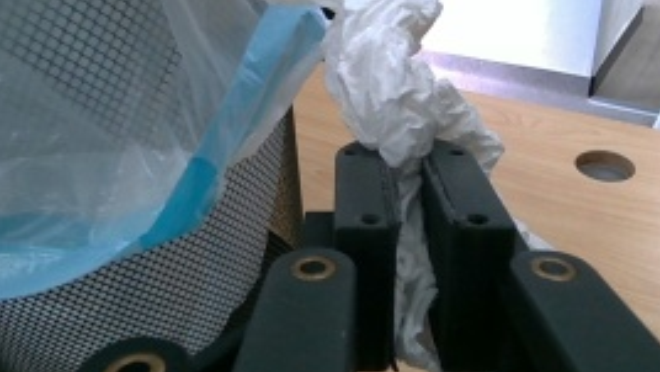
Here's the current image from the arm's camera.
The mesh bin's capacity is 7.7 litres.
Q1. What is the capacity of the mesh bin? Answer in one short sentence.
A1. The mesh bin's capacity is 7.7 litres.

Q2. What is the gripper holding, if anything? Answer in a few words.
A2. A crumpled white tissue

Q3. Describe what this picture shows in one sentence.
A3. A black gripper holds a crumpled white tissue beside a black mesh bin lined with a clear and blue plastic bag, on a light wooden surface.

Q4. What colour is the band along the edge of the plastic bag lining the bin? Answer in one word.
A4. Blue

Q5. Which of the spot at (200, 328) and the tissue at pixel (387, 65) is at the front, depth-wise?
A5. The tissue at pixel (387, 65)

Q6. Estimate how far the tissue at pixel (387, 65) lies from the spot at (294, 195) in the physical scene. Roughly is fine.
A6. ~24 cm

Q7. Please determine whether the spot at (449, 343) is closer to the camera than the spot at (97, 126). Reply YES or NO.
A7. YES

